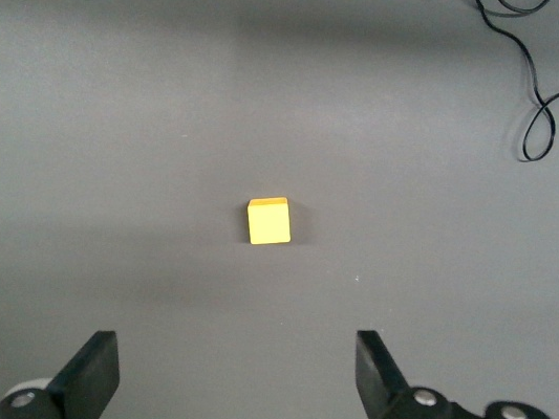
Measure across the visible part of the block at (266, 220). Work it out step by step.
True size ≈ 5.0 cm
Edge pixels: (248, 222), (289, 219)
Size in the image = sqrt((289 - 248)^2 + (222 - 219)^2) = 41 px
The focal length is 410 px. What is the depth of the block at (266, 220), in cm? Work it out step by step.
Depth = focal length * true size / size in the image = 410 * 5.0 / 41 = 50.0 cm
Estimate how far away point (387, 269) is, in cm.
56.4
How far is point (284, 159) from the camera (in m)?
0.54
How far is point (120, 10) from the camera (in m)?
0.52
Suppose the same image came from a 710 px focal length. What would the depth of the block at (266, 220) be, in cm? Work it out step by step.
Depth = focal length * true size / size in the image = 710 * 5.0 / 41 = 86.6 cm
